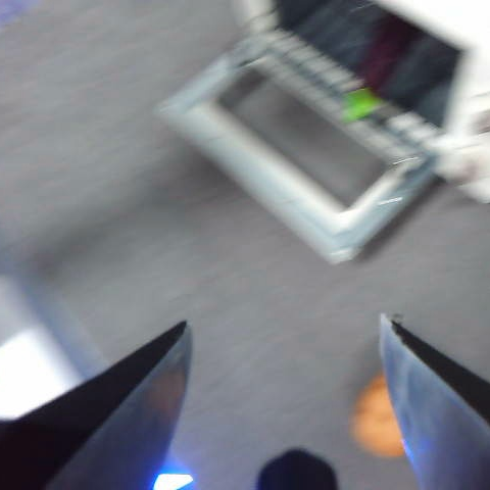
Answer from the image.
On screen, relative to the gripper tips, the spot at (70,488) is lower.
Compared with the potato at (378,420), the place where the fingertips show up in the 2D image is higher.
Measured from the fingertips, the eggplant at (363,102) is 425 mm away.
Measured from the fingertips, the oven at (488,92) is 305 mm away.
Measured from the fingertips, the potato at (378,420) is 289 mm away.
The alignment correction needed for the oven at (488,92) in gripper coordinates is 153 mm to the right and 52 mm up.
